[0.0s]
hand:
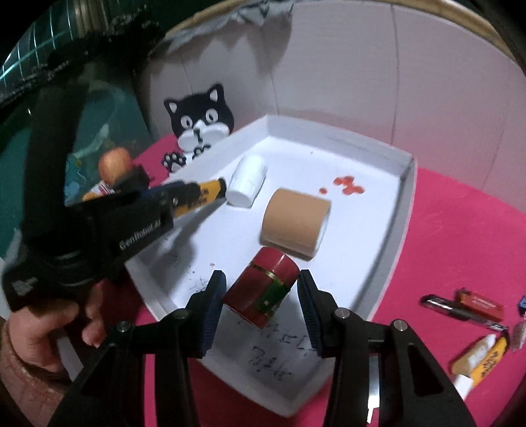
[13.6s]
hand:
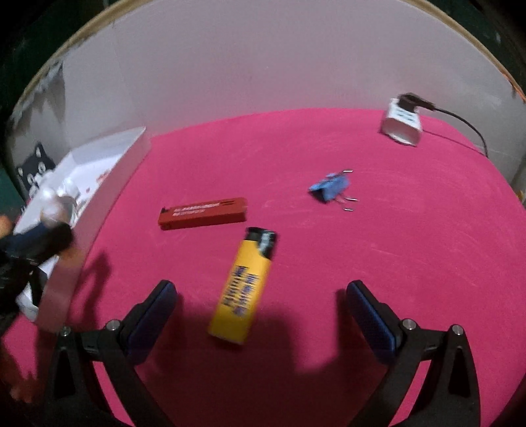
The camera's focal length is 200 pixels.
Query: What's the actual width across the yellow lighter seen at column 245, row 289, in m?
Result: 0.02 m
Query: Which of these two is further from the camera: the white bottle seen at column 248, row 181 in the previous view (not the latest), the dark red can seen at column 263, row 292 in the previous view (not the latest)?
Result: the white bottle
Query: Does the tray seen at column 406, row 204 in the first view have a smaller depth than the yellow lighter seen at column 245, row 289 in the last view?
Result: nope
